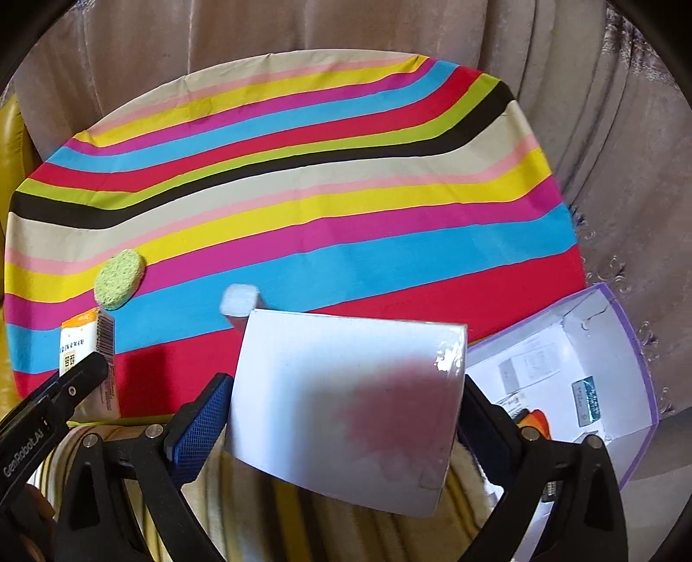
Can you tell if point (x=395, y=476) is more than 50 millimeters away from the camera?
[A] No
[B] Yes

B

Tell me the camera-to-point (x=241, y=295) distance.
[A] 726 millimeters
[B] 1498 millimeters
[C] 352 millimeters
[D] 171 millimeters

D

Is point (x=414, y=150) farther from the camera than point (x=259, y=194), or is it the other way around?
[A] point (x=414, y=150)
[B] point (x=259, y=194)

A

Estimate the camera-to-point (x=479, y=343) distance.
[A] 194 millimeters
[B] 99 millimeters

A

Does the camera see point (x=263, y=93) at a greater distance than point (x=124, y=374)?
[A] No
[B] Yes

B

